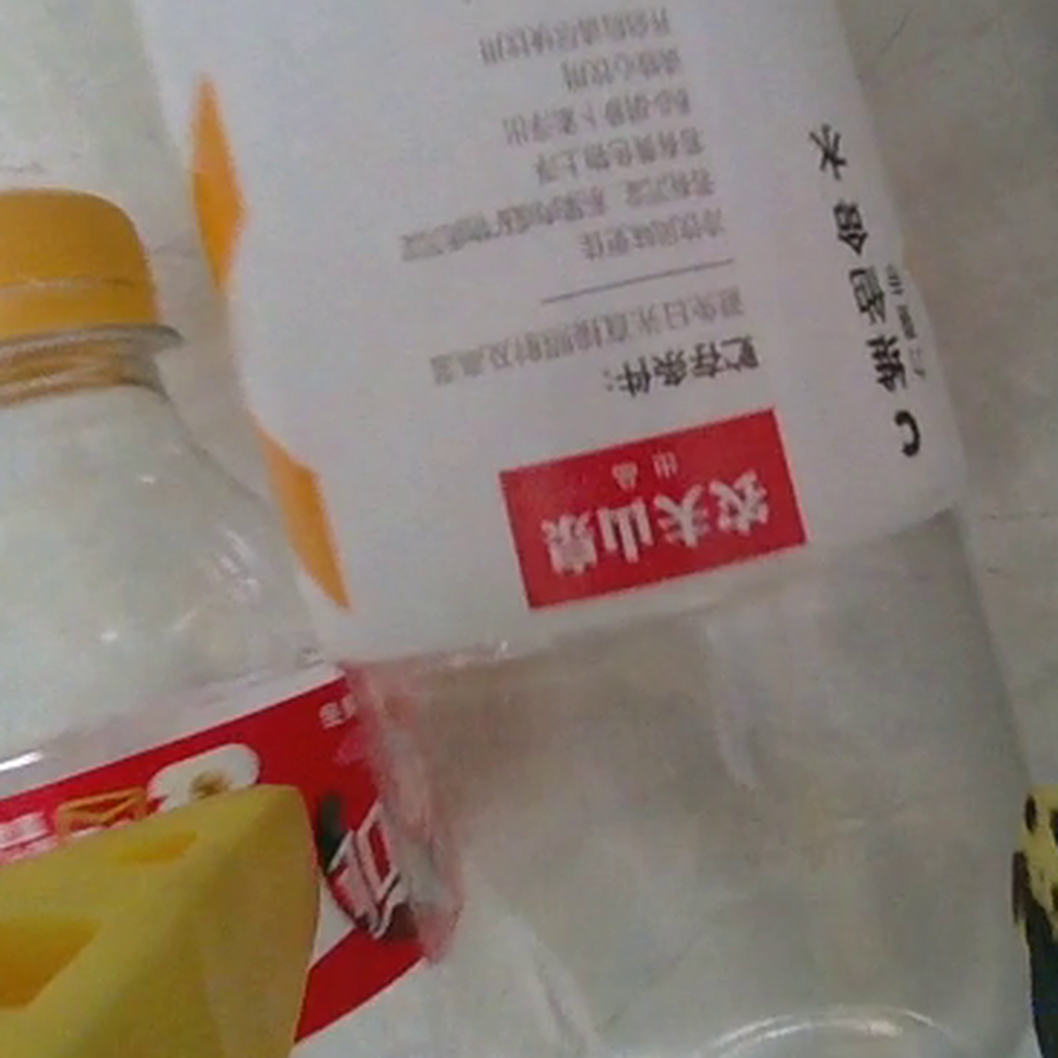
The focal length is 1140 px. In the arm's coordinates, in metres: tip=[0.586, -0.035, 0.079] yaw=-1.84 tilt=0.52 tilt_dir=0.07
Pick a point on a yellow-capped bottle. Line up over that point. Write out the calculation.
Yellow-capped bottle: pixel (38, 503)
Where the gripper would land: (739, 699)
Gap right in the image ~ -0.070 m
Gap up in the image ~ 0.027 m
Image right, in the arm's axes = (cos(yaw), sin(yaw)) = (cos(-1.84), sin(-1.84)) = (-0.266, -0.964)
Image up, in the arm's axes = (-sin(yaw), cos(yaw)) = (0.964, -0.266)
Move = gap right * image right + gap up * image up = -0.070 * (-0.266, -0.964) + 0.027 * (0.964, -0.266) = (0.045, 0.060) m
New position = tip + move = (0.586, -0.035) + (0.045, 0.060) = (0.631, 0.025) m
Length of the move = sqrt(0.045**2 + 0.060**2) = 0.075 m
Lined up before the move (within 0.02 m)? 0.075 >= 0.02, so no
